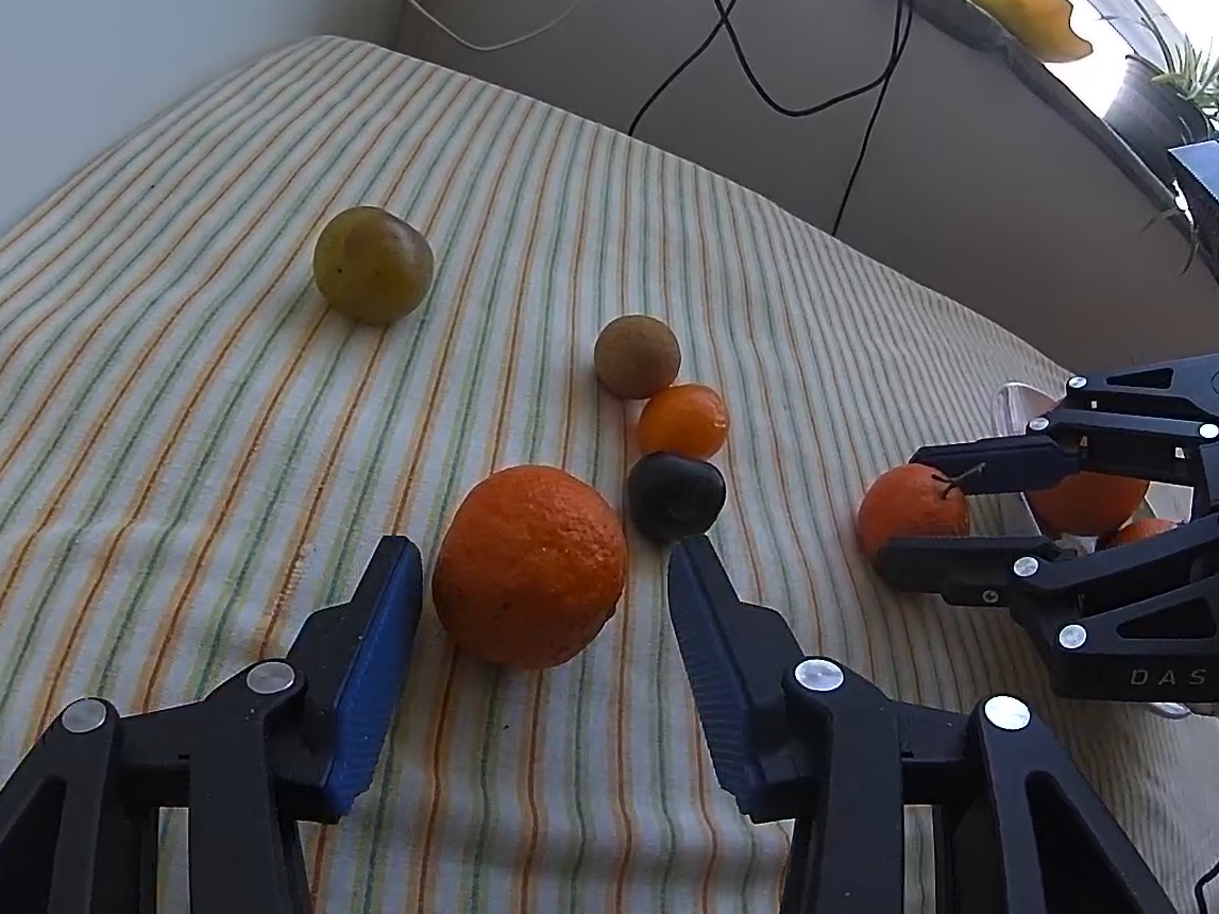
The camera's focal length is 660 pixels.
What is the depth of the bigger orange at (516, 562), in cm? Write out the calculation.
Physical size ≈ 3.2 cm
Edge pixels: (447, 532), (615, 606)
Size in pixels = √((615 - 447)² + (606 - 532)²) = 184 px
Depth = focal length × physical size / size in pixels = 660 × 3.2 / 184 = 11.5 cm
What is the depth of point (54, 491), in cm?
10.9
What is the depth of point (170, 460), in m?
0.126
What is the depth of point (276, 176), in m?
0.210
